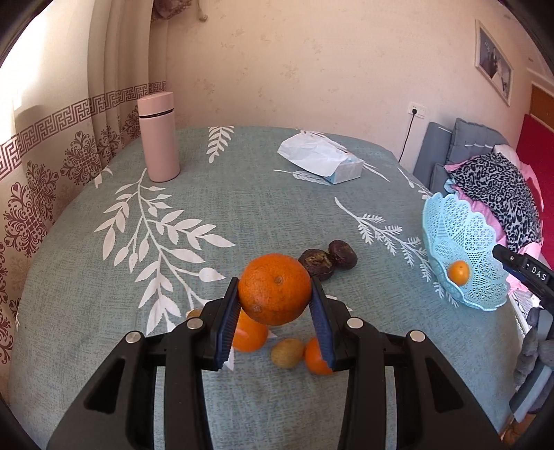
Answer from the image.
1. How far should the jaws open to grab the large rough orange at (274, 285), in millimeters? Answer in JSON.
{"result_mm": 37}
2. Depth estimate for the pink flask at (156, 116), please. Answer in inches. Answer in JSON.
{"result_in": 10.5}
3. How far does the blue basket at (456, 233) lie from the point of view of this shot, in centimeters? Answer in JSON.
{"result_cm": 28.8}
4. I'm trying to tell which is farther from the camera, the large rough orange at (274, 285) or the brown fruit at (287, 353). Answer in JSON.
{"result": "brown fruit"}
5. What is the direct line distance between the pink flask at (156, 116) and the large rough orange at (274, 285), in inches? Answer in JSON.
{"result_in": 12.8}
